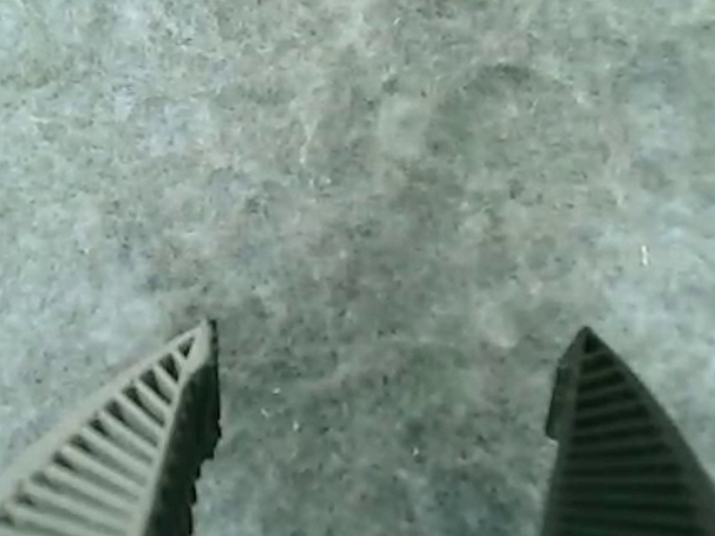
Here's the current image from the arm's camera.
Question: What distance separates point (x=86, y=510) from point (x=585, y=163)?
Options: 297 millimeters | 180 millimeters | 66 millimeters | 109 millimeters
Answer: 109 millimeters

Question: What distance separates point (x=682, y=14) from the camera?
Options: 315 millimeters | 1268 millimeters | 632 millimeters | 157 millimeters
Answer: 157 millimeters

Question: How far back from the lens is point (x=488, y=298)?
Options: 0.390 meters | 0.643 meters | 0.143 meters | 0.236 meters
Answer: 0.143 meters

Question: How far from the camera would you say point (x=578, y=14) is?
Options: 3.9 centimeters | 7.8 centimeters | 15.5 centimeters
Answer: 15.5 centimeters

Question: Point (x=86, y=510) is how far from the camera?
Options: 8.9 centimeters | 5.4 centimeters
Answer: 8.9 centimeters

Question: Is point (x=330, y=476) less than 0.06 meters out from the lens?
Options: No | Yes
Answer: No

